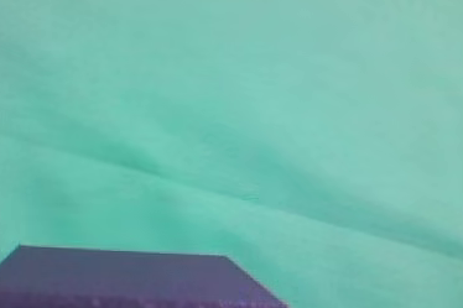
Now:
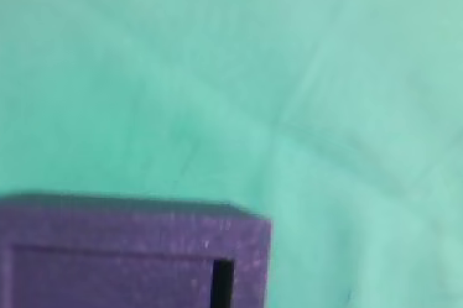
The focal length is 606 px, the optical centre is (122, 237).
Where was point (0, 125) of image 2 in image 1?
out of view
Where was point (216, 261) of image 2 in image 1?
out of view
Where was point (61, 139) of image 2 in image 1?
out of view
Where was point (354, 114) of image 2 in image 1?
out of view
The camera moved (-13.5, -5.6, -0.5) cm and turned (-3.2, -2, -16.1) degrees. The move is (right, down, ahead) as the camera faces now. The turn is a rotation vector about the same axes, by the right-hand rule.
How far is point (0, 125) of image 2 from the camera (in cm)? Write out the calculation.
Same point in image 1: out of view, so can't triangulate
Depth by eye ≈ 24.8 cm
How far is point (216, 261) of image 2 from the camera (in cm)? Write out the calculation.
Same point in image 1: out of view, so can't triangulate
Depth by eye ≈ 17.5 cm
